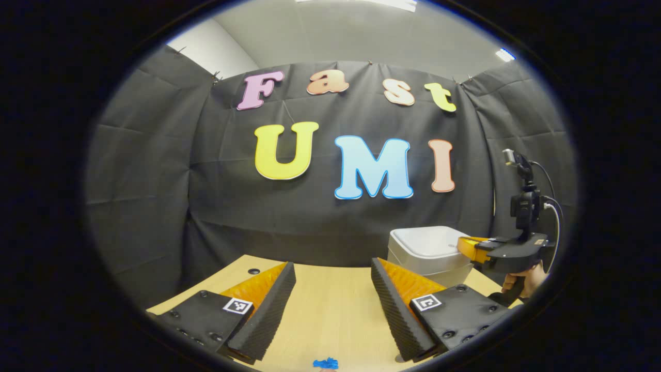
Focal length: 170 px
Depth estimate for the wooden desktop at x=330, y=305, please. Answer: 45.6 centimeters
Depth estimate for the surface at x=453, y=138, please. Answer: 79.0 centimeters
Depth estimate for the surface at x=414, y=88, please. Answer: 81.2 centimeters
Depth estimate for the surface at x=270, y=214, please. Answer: 79.1 centimeters
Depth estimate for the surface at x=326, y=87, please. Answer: 85.2 centimeters
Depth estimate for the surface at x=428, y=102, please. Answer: 78.6 centimeters
